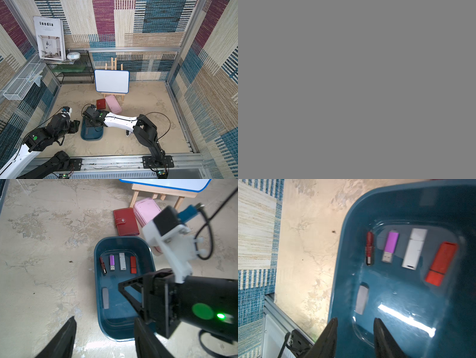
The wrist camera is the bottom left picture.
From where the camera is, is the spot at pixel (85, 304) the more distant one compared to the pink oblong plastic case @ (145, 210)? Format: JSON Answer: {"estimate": false}
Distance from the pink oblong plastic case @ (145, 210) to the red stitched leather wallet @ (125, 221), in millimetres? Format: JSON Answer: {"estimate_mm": 84}
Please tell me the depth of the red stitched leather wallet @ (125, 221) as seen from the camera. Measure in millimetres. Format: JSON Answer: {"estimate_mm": 364}
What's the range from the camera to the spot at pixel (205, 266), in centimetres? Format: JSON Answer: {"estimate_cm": 40.6}
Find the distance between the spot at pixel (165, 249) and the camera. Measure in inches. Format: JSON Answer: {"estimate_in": 5.3}
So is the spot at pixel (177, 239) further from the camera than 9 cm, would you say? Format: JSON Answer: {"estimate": true}
